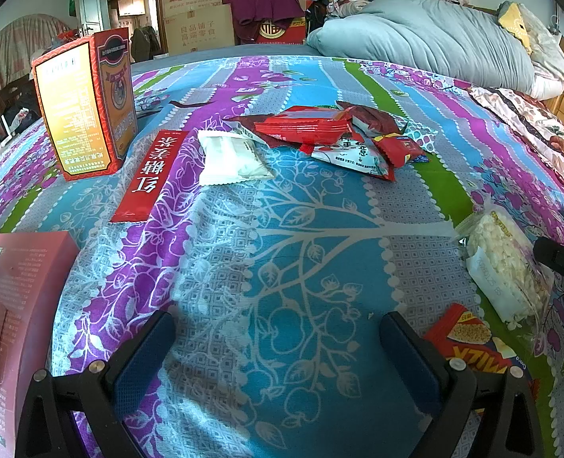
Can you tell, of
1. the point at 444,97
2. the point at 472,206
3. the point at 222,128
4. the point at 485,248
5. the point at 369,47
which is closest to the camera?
the point at 485,248

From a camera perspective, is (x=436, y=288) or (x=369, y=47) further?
(x=369, y=47)

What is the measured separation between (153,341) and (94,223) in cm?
11.5

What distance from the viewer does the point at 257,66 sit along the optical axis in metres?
0.445

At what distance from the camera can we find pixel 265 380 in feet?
0.284

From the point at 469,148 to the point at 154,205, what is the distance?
1.167 feet

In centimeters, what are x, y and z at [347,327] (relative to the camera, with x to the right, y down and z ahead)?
(3.0, 4.4, 10.1)

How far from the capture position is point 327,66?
0.477 meters

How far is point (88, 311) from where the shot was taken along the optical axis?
0.092 meters

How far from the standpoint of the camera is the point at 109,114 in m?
0.167

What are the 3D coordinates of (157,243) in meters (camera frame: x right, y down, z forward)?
(-0.070, 0.007, 0.124)

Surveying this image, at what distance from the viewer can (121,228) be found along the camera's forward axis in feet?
0.447

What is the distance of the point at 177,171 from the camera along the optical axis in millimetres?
167

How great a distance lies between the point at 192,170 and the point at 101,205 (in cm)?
8.0

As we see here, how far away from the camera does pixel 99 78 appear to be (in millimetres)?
135

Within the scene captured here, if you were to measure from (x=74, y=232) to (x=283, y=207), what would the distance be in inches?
6.21

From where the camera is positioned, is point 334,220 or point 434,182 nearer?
point 334,220

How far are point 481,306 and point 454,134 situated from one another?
0.907ft

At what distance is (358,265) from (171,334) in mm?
96

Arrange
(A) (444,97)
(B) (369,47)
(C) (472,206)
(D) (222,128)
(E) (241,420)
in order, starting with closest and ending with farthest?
(E) (241,420) < (C) (472,206) < (D) (222,128) < (A) (444,97) < (B) (369,47)

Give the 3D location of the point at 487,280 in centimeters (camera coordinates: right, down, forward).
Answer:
(11.9, 2.7, 10.2)

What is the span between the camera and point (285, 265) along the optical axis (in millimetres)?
119

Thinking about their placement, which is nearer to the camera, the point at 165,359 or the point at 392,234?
the point at 165,359
